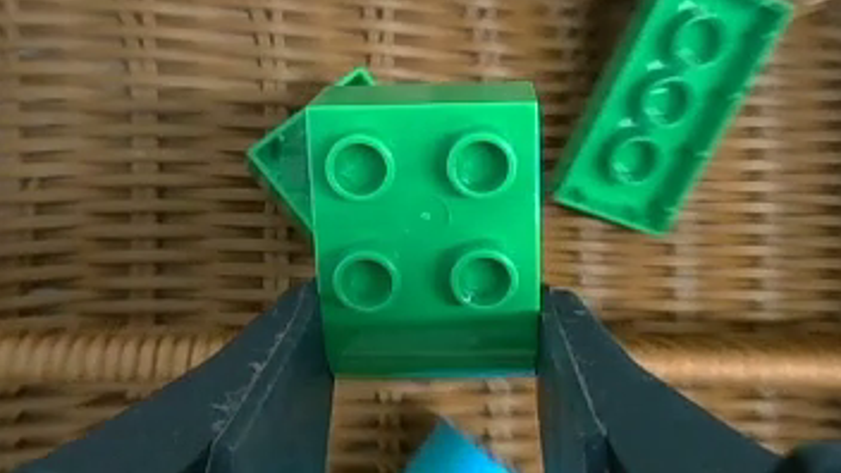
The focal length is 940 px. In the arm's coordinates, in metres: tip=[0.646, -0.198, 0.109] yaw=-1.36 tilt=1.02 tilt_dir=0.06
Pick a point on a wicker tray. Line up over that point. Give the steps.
Wicker tray: at (15, 10)
Going straight down, the gripper lands at: (434, 308)
Offset right in the picture ~ -0.080 m
Offset up in the picture ~ 0.066 m
Picture right, in the arm's axes = (cos(yaw), sin(yaw)) = (cos(-1.36), sin(-1.36)) = (0.209, -0.978)
Picture up, in the arm's axes = (-sin(yaw), cos(yaw)) = (0.978, 0.209)
Move = offset right * picture right + offset up * picture up = -0.080 * (0.209, -0.978) + 0.066 * (0.978, 0.209) = (0.048, 0.092) m
Goal = tip + move = (0.646, -0.198) + (0.048, 0.092) = (0.694, -0.106) m
Distance to move = sqrt(0.048**2 + 0.092**2) = 0.104 m
Already lined up (within 0.02 m)? 0.104 >= 0.02, so no
